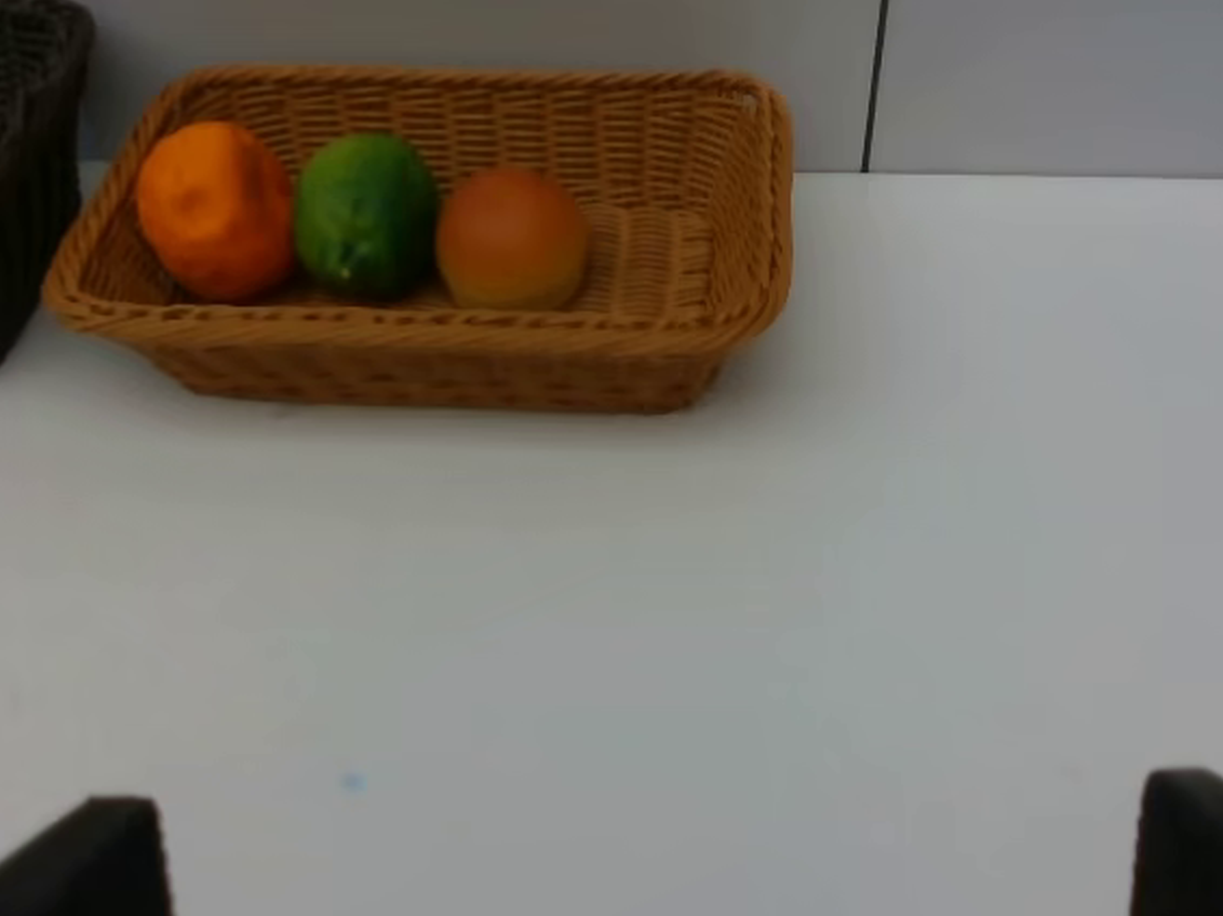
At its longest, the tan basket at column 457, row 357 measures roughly 29.1 cm.
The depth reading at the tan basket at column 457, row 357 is 51.2 cm.
